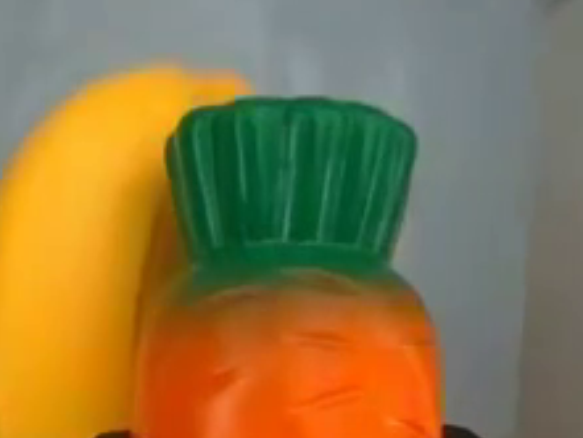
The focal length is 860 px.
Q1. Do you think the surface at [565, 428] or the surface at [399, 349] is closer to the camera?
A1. the surface at [399, 349]

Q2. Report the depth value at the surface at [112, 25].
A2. 0.140 m

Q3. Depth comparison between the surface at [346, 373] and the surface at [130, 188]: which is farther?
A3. the surface at [130, 188]

